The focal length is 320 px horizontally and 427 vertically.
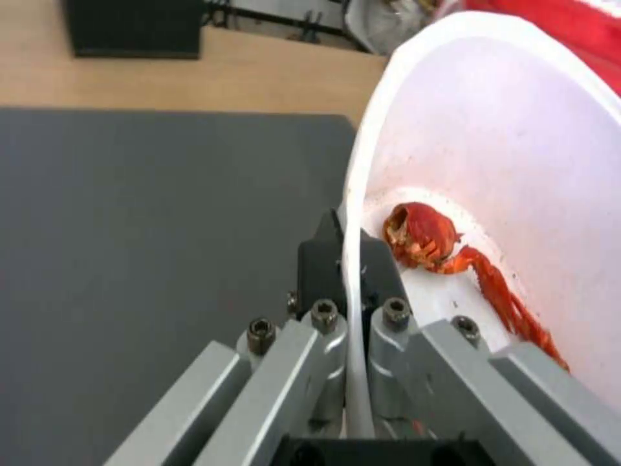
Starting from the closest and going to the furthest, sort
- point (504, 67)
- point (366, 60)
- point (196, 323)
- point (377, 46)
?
point (504, 67) < point (196, 323) < point (366, 60) < point (377, 46)

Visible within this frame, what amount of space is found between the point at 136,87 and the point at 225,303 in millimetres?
324

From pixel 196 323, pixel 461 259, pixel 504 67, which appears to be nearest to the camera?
pixel 504 67

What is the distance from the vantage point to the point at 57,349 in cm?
26.6

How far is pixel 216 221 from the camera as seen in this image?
1.325 feet

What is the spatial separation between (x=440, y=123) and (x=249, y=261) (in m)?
0.26

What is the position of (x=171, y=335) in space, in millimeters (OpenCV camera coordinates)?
(-136, 74, 307)

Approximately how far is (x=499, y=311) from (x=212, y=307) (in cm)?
26.7

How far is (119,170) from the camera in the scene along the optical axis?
1.291 ft

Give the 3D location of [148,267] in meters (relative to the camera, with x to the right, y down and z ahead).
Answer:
(-0.174, 0.026, 0.338)

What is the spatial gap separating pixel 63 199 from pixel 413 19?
1.79m

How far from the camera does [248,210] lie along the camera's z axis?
433mm

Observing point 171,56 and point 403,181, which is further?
point 171,56

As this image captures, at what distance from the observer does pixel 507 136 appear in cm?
20.5

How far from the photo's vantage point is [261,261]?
39.3cm

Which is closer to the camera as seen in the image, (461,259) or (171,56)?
(461,259)

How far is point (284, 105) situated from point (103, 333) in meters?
0.45

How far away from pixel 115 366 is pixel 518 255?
1.099ft

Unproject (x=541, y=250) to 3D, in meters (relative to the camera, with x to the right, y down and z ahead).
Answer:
(0.159, 0.008, 0.213)

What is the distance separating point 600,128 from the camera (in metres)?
0.18

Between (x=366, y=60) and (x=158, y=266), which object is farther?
(x=366, y=60)

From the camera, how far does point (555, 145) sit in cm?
19.6

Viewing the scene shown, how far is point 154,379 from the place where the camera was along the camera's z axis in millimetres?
281
